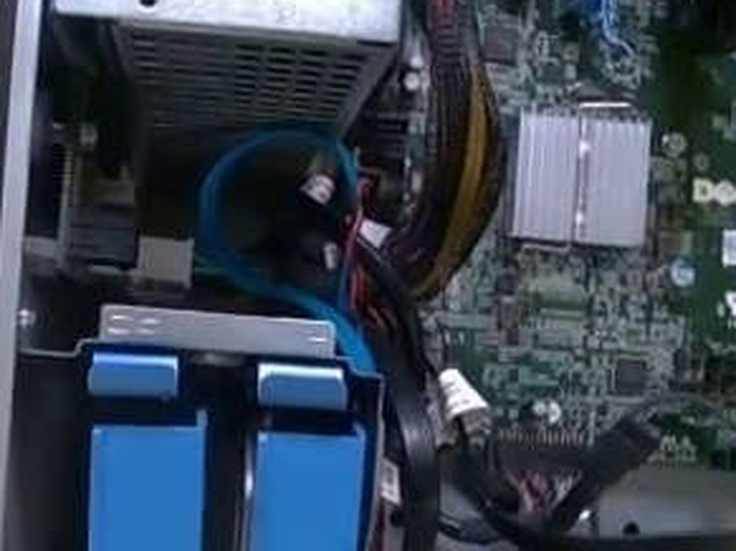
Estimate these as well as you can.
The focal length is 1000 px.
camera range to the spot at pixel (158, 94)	220 millimetres
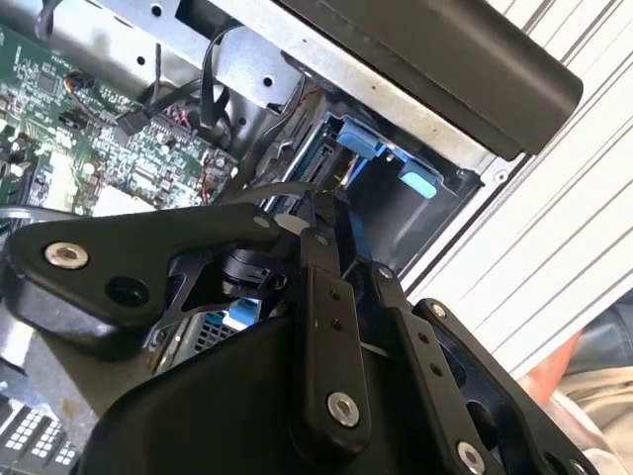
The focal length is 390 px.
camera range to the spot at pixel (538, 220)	345 millimetres
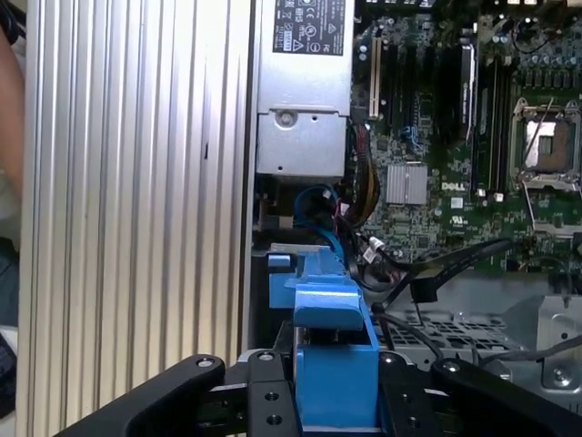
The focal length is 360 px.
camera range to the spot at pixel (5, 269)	651 millimetres
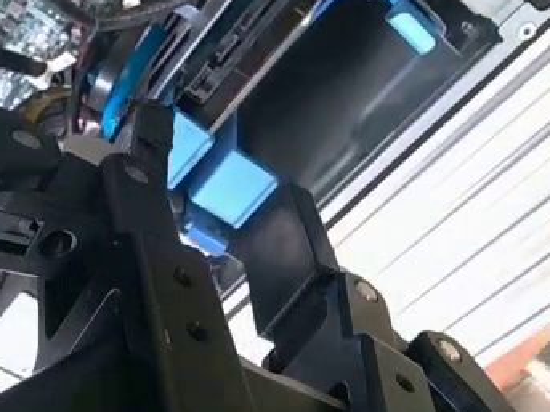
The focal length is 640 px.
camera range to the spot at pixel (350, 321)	113 millimetres
